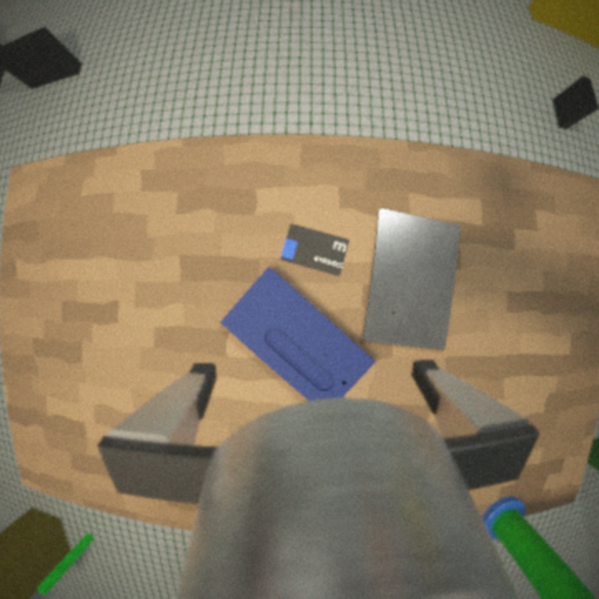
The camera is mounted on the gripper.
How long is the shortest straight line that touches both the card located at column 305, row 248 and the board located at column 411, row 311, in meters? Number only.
0.036
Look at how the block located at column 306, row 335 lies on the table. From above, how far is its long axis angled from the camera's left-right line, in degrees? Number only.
42
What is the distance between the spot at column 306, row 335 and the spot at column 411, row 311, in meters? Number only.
0.150
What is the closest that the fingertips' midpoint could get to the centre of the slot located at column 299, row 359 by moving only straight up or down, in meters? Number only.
0.056
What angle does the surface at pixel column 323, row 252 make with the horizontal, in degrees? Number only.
0
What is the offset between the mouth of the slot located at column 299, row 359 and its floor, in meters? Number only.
0.008
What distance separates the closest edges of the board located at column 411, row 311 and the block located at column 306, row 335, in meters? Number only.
0.009
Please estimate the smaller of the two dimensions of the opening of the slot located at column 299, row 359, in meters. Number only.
0.028
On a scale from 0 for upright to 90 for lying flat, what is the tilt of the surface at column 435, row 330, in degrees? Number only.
90
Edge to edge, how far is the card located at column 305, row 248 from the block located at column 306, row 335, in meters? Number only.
0.018
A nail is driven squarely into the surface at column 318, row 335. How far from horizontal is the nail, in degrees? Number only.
90
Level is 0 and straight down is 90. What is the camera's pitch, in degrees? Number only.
89
